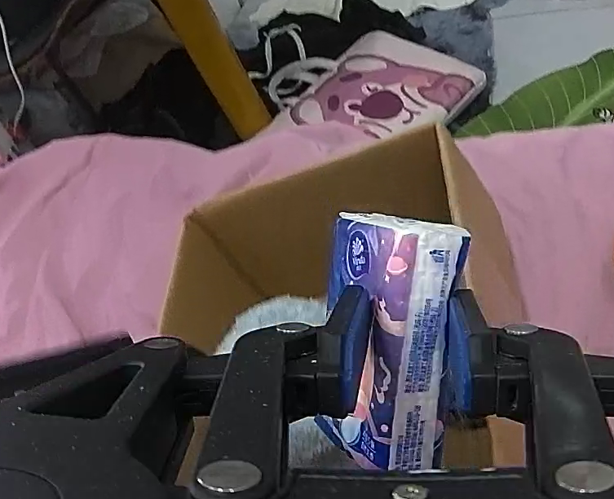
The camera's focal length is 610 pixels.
### which is deeper the spot at pixel (373, 237) or the spot at pixel (544, 306)
spot at pixel (544, 306)

### How far from the camera would you say the spot at pixel (580, 382) is, in inches?
3.1

### distance camera the spot at pixel (595, 286)
I need it in inches.
11.4

### Looking at this photo, what's the depth of the spot at pixel (520, 364), in inches?
3.7

### Looking at this photo, would you say the spot at pixel (192, 391) is nearer to the camera than the spot at pixel (541, 186)?
Yes

### What is the direct line distance between the spot at pixel (192, 391) and the spot at pixel (595, 286), in inches?
10.1

